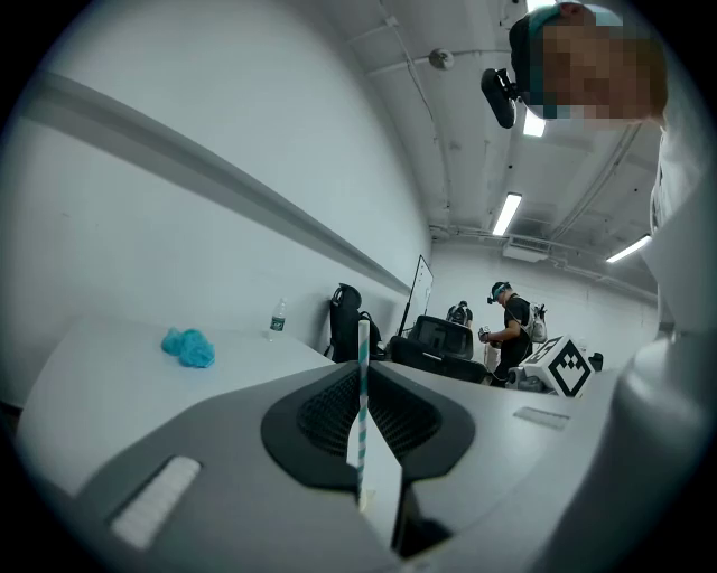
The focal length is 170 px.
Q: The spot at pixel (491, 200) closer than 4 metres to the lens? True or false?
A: true
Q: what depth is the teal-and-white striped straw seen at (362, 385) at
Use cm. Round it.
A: 10 centimetres
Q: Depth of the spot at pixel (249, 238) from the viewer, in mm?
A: 831 millimetres
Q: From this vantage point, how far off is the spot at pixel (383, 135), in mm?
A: 1516 millimetres
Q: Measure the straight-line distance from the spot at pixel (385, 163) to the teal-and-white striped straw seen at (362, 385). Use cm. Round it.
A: 215 centimetres
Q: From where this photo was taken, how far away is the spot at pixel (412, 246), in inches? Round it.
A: 117 inches
